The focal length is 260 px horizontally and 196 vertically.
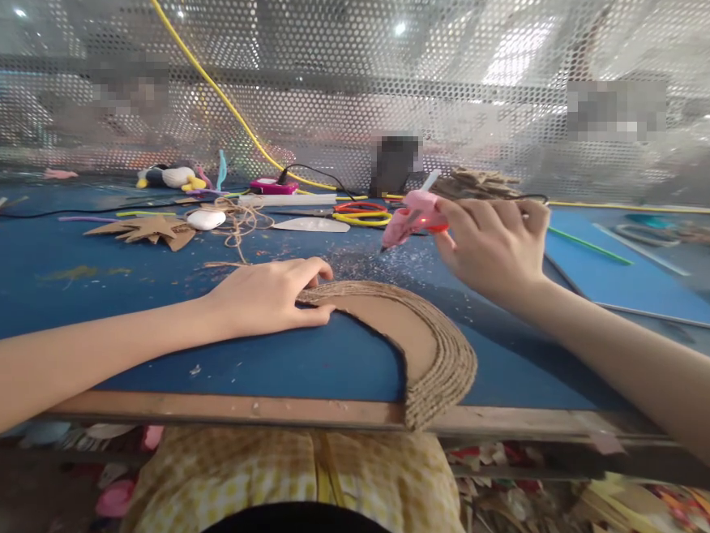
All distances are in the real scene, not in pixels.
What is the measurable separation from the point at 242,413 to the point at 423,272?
11.43 inches

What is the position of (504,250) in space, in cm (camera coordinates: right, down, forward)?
(13.6, -2.1, 27.7)

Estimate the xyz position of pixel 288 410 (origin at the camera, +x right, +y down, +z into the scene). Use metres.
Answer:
(-0.050, 0.143, 0.191)

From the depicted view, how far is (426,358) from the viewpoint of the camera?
0.245m

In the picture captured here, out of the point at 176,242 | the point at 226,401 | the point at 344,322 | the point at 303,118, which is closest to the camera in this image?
the point at 226,401

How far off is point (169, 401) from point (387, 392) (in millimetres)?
168

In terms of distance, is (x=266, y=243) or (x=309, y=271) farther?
(x=266, y=243)

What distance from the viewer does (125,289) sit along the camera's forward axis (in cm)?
24.1

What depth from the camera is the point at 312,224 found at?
43.1 centimetres

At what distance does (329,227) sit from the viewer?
438 millimetres

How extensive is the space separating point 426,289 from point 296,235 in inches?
8.41

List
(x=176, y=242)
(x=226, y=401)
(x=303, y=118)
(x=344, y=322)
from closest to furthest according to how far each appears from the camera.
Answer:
(x=226, y=401) < (x=344, y=322) < (x=176, y=242) < (x=303, y=118)

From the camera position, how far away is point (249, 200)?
0.446 meters

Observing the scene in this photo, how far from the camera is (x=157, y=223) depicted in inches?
12.81

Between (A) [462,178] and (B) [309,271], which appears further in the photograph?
(A) [462,178]

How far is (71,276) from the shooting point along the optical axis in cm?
23.9

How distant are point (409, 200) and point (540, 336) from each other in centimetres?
22.3

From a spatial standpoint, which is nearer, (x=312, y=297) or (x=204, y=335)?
(x=204, y=335)

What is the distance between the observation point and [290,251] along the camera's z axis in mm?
360

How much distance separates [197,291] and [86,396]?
14.0 cm

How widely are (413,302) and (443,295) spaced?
5.2 cm

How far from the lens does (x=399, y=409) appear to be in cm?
21.5

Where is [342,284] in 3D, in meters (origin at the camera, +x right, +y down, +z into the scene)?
(-0.017, 0.028, 0.308)
